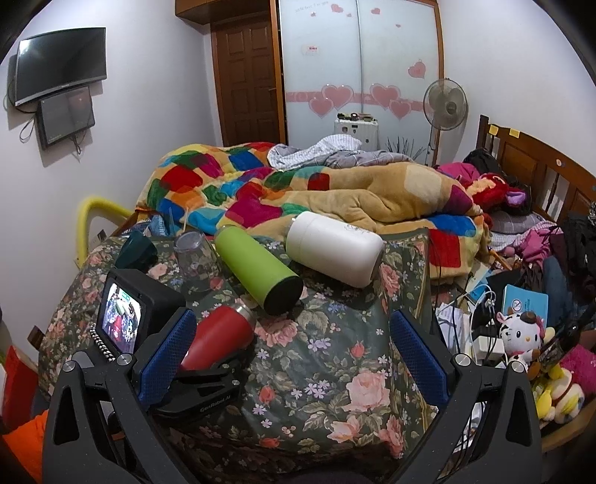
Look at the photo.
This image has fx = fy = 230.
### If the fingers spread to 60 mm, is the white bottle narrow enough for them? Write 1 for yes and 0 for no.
0

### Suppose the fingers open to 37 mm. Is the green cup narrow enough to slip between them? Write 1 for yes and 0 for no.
0

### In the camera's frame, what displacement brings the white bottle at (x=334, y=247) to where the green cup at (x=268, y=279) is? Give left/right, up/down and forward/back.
87 mm left, 40 mm down, 21 mm back.

